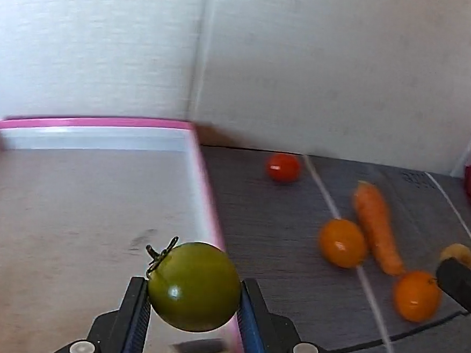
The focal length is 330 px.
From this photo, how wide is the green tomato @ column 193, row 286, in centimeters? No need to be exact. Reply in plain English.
The breadth of the green tomato @ column 193, row 286 is about 3 centimeters.
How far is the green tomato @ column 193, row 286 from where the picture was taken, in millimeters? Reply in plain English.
The z-distance from the camera to the green tomato @ column 193, row 286 is 103 millimeters.
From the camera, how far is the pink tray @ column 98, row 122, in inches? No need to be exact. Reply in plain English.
The pink tray @ column 98, row 122 lies at roughly 11 inches from the camera.
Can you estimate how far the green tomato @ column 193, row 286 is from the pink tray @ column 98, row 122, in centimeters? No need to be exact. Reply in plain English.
A string stretched from the pink tray @ column 98, row 122 to the green tomato @ column 193, row 286 would measure 22 centimeters.
